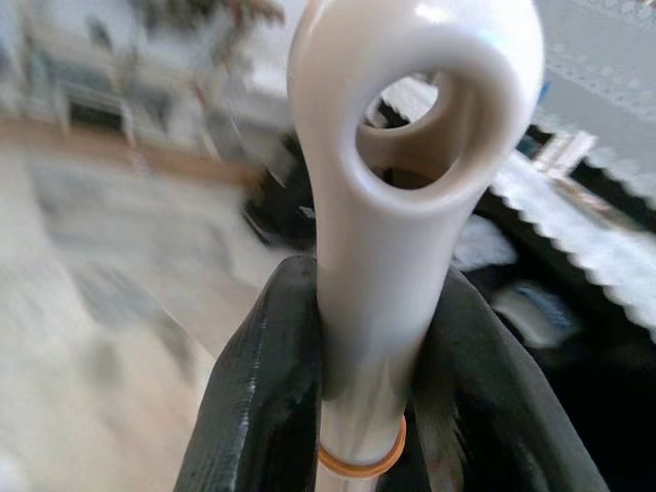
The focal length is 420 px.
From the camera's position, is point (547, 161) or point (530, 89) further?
point (547, 161)

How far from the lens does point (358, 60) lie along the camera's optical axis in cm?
6.3

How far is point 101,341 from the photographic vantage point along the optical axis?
101.6 centimetres

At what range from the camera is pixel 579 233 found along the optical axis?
1060 mm

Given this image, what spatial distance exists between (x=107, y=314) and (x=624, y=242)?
1307mm

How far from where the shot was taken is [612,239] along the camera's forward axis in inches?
39.73

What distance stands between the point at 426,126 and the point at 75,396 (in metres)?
1.08

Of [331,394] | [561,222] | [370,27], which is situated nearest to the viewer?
[370,27]

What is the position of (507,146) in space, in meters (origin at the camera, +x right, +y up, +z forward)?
(0.027, 0.015, 0.064)

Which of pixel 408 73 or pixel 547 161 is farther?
pixel 547 161

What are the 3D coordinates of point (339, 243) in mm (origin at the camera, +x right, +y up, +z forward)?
(1, 0, 62)

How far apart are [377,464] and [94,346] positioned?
1091 mm

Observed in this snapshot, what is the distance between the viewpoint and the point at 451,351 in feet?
0.22

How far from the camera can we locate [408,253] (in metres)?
0.06

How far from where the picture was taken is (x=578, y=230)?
1063 mm

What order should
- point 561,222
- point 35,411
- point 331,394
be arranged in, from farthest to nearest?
point 561,222
point 35,411
point 331,394

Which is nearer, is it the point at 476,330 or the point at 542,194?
the point at 476,330

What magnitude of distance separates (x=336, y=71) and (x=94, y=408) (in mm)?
1061

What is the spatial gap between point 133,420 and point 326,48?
1.05m

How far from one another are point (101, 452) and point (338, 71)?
1033 mm

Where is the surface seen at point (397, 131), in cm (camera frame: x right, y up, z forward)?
(1.0, 1.9, 6.8)

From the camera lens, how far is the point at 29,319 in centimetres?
97.4

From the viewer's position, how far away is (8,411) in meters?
0.84
